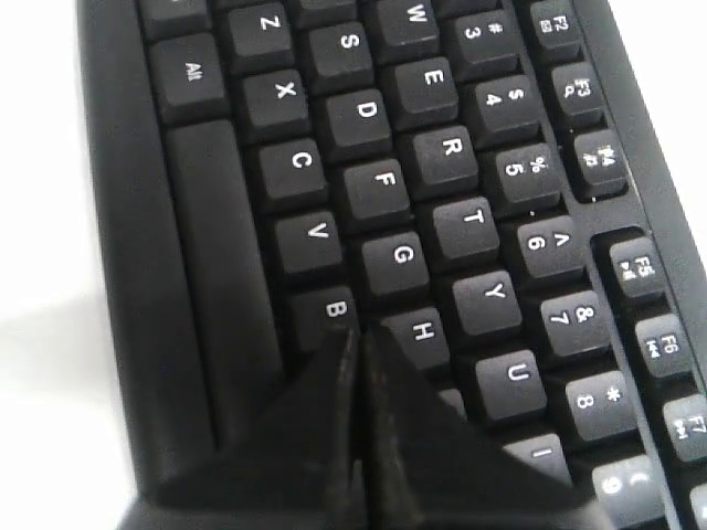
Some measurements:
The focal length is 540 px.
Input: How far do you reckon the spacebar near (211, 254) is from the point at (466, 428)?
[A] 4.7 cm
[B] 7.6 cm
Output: B
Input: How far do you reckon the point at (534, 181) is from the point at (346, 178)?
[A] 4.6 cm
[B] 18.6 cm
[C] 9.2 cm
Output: A
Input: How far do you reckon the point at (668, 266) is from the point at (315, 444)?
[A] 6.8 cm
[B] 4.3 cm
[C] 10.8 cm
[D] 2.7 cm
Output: C
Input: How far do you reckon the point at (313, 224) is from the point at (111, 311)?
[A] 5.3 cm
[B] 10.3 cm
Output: A
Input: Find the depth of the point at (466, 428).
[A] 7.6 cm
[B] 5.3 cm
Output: A
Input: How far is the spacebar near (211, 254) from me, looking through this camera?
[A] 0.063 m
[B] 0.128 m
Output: B
